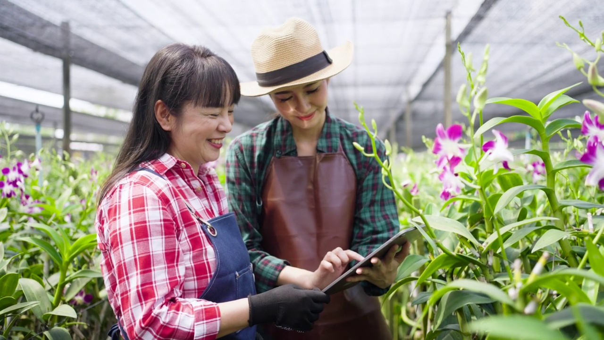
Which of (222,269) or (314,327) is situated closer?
(222,269)

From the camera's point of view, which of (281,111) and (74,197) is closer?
(281,111)

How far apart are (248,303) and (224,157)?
349 cm

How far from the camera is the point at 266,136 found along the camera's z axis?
3.92 feet

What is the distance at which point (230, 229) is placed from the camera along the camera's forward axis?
3.06ft

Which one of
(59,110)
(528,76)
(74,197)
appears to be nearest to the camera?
(74,197)

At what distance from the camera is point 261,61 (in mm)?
1112

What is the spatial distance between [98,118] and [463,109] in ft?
27.3

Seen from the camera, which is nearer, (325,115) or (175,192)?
(175,192)

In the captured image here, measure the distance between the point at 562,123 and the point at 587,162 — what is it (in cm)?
11

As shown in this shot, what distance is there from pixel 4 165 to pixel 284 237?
6.87ft

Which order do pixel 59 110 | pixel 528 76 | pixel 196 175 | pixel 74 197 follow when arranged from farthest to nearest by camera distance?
pixel 59 110 > pixel 528 76 > pixel 74 197 > pixel 196 175

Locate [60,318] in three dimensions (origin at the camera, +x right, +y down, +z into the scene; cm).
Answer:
(-62, 38, 117)

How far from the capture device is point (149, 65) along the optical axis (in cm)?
90

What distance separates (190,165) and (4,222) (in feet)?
2.91

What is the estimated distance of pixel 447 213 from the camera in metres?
1.21

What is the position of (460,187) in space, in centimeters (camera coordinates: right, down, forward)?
(39, 4, 111)

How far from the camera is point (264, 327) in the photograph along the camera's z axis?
114 centimetres

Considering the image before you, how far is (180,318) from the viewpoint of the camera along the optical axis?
71 cm

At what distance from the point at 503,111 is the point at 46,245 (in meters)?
8.13

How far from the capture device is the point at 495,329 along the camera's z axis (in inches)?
13.7

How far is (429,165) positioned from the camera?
3.12m

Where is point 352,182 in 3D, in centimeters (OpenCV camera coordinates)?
(13, 3, 117)
